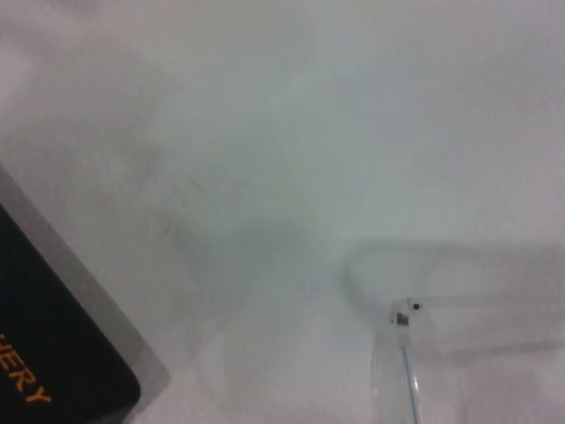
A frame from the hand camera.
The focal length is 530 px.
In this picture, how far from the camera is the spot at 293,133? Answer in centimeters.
26.7
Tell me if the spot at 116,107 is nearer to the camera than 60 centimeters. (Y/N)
Y
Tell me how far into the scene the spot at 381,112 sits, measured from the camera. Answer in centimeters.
27.8
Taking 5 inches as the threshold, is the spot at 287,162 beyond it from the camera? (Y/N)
Y
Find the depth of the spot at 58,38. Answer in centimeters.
28.3
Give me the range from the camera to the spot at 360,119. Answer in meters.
0.276
